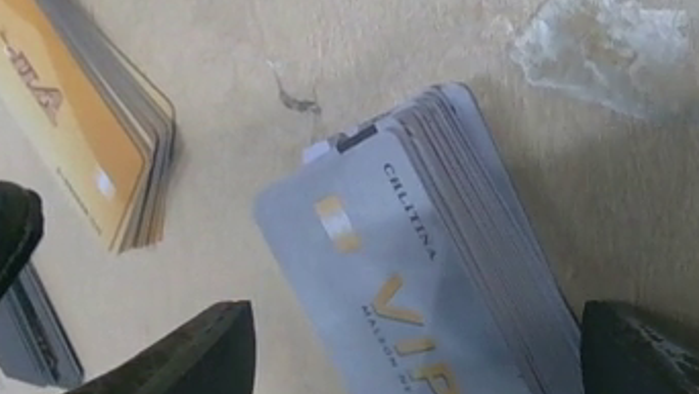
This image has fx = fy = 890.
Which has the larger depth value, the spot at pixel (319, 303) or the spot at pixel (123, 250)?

spot at pixel (123, 250)

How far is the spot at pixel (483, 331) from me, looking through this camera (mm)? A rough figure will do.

151

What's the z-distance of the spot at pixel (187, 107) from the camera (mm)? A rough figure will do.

223

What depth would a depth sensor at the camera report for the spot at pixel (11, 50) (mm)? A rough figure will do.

265

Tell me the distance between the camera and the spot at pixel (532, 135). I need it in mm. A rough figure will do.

144

